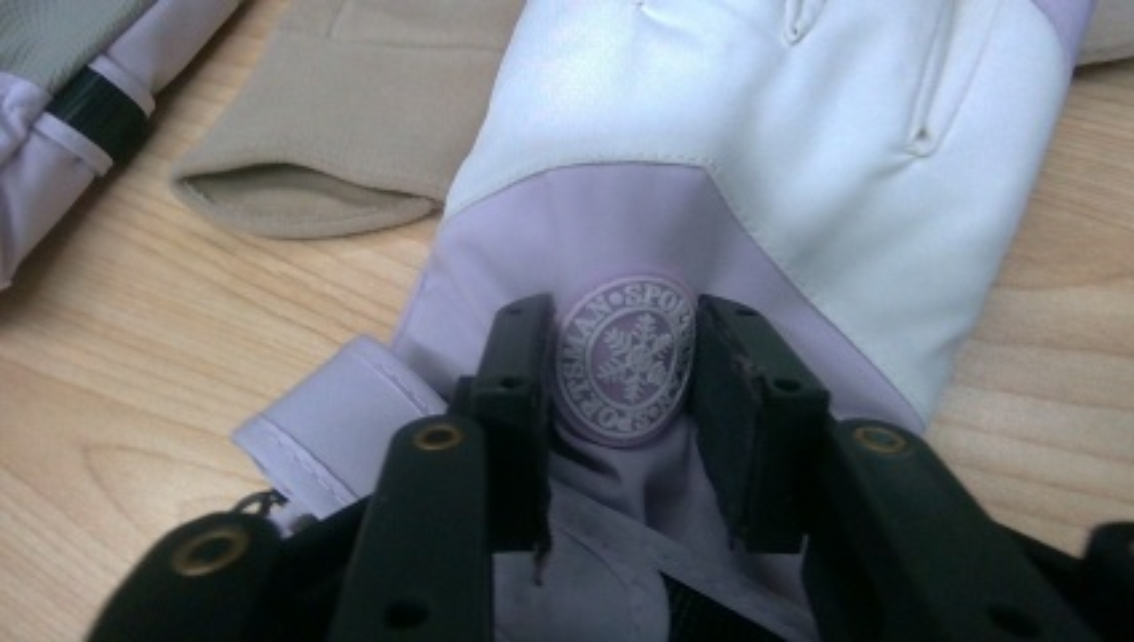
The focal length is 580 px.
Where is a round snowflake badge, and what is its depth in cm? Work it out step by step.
Pixel: (624, 351)
Edges: (625, 279), (625, 445)
Span in pixels = 445 - 279 = 166 px
Physical span ≈ 2.6 cm
Distance from the camera = focal length × physical span / span in pixels = 580 × 2.6 / 166 = 9.1 cm
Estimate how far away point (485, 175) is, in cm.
9.7
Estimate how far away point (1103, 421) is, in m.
0.110
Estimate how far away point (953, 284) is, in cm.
10.6
